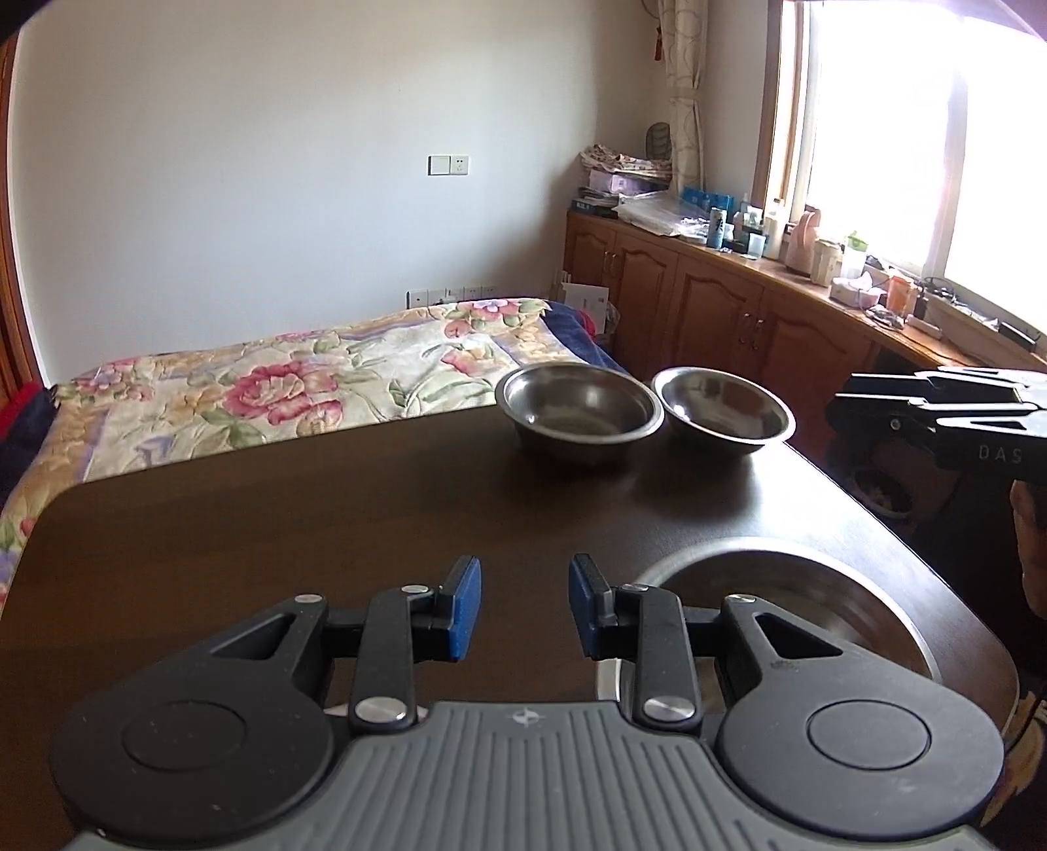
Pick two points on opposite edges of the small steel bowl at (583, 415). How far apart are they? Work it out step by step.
Real size ≈ 12.5 cm
Opposite edges: (495, 394), (655, 431)
Apparent size = √((655 - 495)² + (431 - 394)²) = 164 px
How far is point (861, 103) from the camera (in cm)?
112.2
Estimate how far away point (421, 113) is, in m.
1.586
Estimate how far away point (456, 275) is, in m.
2.066
